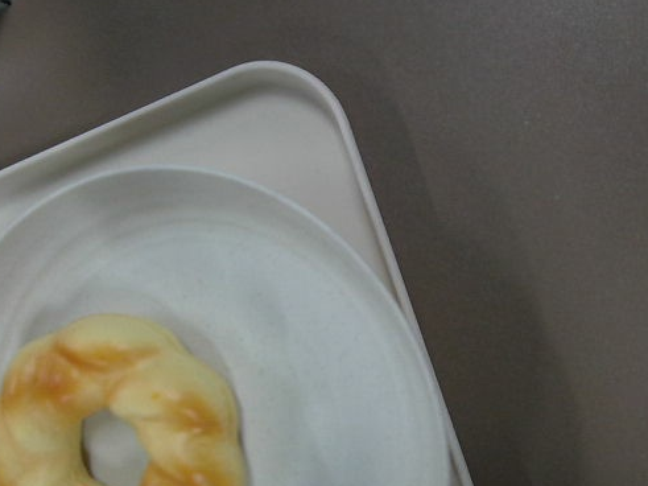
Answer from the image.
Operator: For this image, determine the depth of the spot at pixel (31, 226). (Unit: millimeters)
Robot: The spot at pixel (31, 226) sits about 245 millimeters away.
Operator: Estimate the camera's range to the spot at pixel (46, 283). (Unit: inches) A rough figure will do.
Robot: Roughly 10 inches.
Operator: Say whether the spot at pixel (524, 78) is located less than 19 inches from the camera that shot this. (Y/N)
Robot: Y
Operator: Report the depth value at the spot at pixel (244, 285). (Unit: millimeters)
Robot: Its depth is about 233 millimeters.
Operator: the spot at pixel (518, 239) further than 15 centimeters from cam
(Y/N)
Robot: Y
